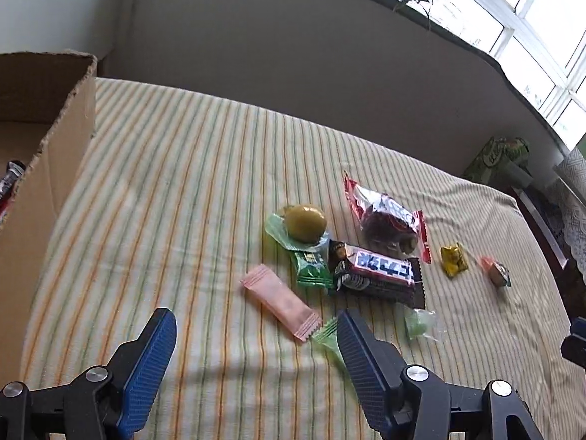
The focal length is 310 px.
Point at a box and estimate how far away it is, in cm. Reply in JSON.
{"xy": [11, 220], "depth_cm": 8.8}
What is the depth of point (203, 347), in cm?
14.0
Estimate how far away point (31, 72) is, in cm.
16.3
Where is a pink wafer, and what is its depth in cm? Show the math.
Pixel: (280, 302)
Endpoints: (248, 270), (314, 332)
Size in pixels = sqrt((314 - 248)^2 + (332 - 270)^2) = 91 px
Actual size ≈ 5.1 cm
Depth = focal length * actual size / size in pixels = 310 * 5.1 / 91 = 17.4 cm
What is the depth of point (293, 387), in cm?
14.0
